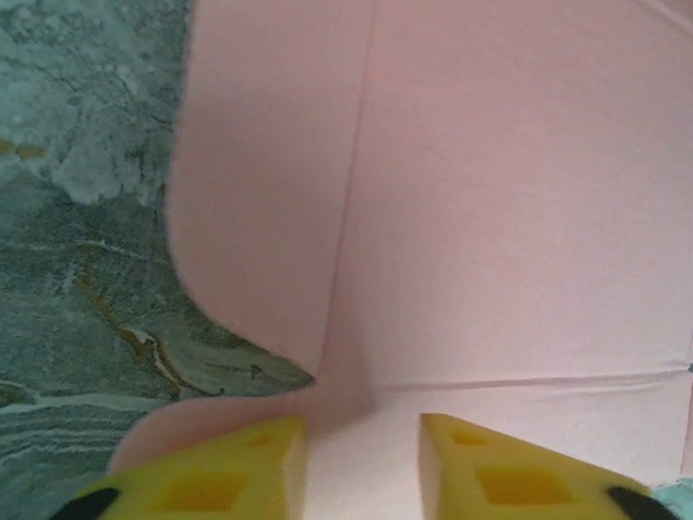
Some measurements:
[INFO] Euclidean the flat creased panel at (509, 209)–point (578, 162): 2.7 cm.
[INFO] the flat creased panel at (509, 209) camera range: 11.4 cm.
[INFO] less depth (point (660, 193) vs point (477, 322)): Point (477, 322).
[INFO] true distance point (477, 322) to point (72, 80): 9.3 cm.
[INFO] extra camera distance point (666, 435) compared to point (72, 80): 9.6 cm.
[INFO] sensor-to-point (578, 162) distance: 12.4 cm.
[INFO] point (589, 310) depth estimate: 13.5 cm.
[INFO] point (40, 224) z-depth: 7.1 cm.
